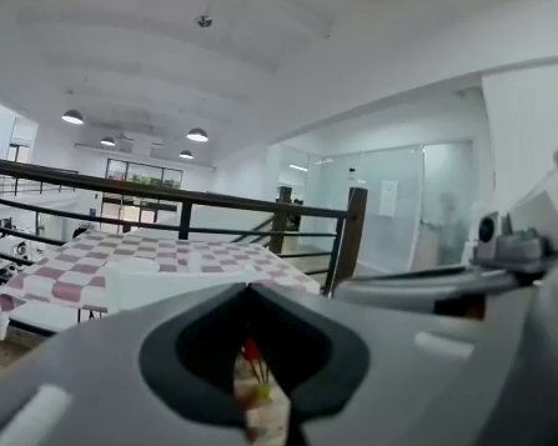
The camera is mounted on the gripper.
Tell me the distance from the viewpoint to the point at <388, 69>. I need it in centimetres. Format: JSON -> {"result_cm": 147}
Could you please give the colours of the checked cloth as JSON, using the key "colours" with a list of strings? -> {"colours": ["pink", "white"]}
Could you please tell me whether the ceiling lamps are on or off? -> The hanging ceiling lamps are switched on.
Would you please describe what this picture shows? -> A gripper's dark jaws are in the foreground of a white-walled indoor space, with a checked cloth, a dark railing, hanging lamps and frosted glass panels beyond.
